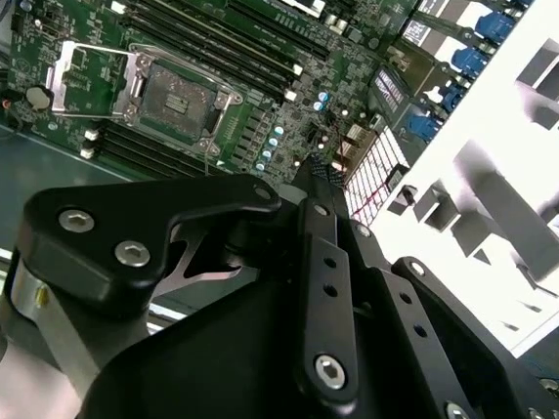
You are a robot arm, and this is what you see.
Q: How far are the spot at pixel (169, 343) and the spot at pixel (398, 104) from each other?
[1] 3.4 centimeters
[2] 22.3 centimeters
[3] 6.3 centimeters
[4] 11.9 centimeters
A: 2
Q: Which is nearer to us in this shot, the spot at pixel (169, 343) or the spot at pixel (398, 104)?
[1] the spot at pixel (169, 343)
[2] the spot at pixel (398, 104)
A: 1
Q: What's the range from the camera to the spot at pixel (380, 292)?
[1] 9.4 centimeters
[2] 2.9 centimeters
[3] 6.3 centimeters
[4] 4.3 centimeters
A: 1
